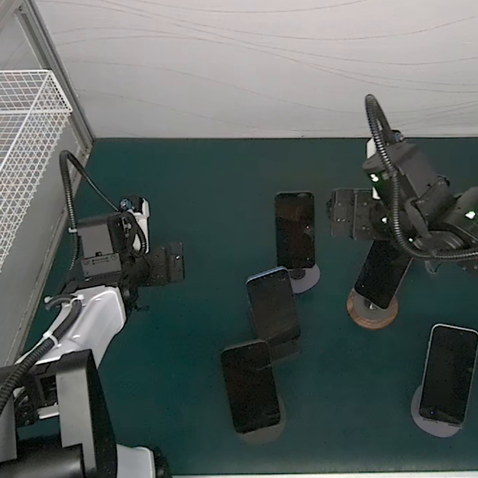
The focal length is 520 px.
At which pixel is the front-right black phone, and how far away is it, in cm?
(444, 385), 79.2 cm
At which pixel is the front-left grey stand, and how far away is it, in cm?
(261, 437), 80.7 cm
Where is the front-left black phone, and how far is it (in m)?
(247, 370), 0.750 m
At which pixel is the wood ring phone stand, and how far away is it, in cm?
(366, 314), 95.0 cm
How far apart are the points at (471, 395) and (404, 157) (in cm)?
42.5
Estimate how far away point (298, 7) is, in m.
1.00
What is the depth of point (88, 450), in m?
0.43
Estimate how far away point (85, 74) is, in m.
1.12
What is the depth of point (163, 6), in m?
1.02
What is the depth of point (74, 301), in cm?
57.7
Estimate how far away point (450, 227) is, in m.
0.53
